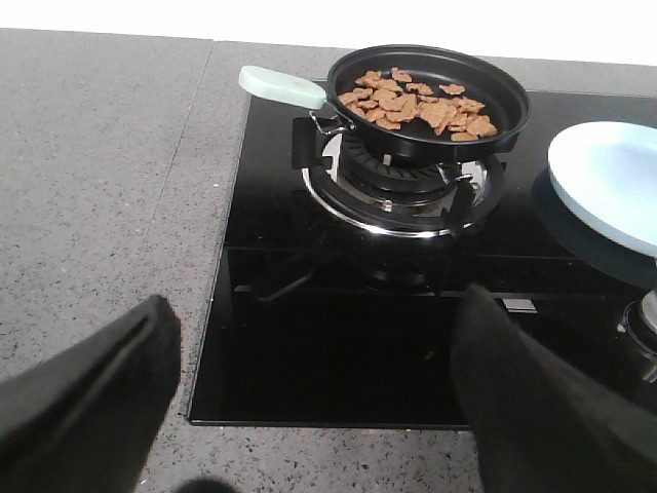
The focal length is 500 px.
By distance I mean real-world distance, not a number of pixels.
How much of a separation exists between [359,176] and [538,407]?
345mm

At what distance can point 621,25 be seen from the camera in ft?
2.17

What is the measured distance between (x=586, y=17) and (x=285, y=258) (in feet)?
1.77

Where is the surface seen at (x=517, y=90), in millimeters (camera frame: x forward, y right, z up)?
(427, 159, 112)

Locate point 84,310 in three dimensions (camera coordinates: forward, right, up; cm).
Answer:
(34.1, -16.4, -5.8)

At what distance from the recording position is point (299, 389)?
0.31m

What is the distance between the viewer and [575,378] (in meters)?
0.08

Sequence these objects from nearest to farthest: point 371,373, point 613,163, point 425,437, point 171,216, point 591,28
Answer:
point 425,437 < point 371,373 < point 171,216 < point 613,163 < point 591,28

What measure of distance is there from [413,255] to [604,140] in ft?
0.87

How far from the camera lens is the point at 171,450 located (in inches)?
10.96

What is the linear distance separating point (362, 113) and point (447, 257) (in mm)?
134

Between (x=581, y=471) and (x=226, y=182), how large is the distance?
40.5 cm

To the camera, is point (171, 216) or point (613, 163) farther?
point (613, 163)

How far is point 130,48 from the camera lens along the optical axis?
0.62 meters

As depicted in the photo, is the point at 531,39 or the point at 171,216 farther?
the point at 531,39

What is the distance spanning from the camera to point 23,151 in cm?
46.2

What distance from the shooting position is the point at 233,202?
427 millimetres

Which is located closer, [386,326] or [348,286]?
[386,326]

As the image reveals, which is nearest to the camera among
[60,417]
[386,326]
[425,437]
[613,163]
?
[60,417]

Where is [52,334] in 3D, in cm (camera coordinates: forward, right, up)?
(32.6, -17.8, -7.1)

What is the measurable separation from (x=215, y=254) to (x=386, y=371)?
15.7cm

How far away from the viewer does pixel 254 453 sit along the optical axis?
280mm

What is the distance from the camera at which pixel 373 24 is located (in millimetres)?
653
